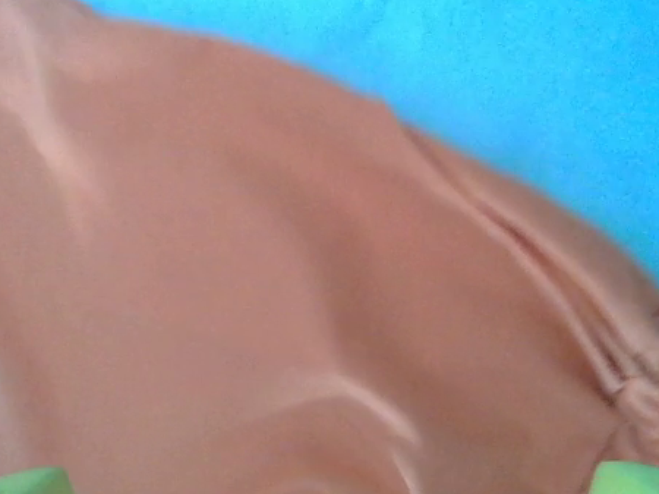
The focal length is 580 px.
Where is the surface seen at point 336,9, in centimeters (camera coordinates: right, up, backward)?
(0.3, 9.8, -24.4)

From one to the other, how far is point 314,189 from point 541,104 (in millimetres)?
93

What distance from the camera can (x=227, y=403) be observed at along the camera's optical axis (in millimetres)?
253

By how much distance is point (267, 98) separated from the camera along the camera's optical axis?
253 millimetres

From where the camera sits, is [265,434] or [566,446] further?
[265,434]

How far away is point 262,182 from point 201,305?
62 mm

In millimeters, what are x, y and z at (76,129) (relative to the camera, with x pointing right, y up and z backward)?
(-127, 59, -288)

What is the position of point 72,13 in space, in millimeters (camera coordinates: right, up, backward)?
(-130, 117, -292)

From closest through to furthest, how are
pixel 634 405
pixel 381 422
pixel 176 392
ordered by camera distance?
pixel 634 405 < pixel 381 422 < pixel 176 392

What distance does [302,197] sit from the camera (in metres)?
0.245

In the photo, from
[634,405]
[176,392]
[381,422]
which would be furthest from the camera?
[176,392]

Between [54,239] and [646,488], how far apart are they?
0.929ft

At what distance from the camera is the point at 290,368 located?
0.243 m

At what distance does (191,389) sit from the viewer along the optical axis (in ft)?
0.852

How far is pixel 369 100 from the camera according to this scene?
23.7 cm

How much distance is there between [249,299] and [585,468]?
0.147 m

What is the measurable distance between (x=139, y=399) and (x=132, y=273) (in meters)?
0.060

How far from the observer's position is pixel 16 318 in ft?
0.975

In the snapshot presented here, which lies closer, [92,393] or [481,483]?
[481,483]

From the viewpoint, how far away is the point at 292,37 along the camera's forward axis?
9.85 inches

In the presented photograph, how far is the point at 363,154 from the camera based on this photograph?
0.777 ft

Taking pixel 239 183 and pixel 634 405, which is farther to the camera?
pixel 239 183

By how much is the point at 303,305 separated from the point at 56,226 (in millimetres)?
142
